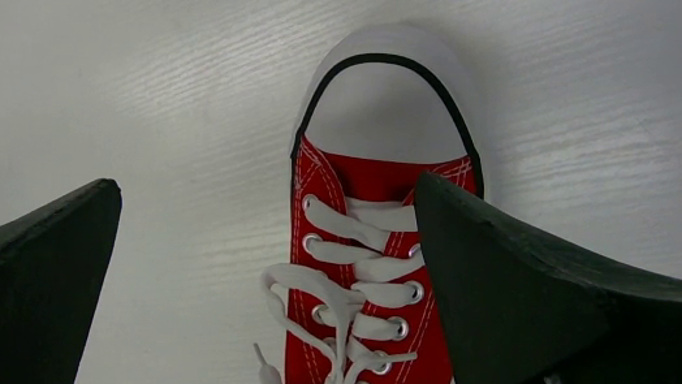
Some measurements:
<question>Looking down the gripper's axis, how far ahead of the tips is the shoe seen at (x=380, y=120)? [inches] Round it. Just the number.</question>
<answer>2</answer>
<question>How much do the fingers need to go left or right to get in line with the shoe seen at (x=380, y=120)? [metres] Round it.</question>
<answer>right 0.04</answer>
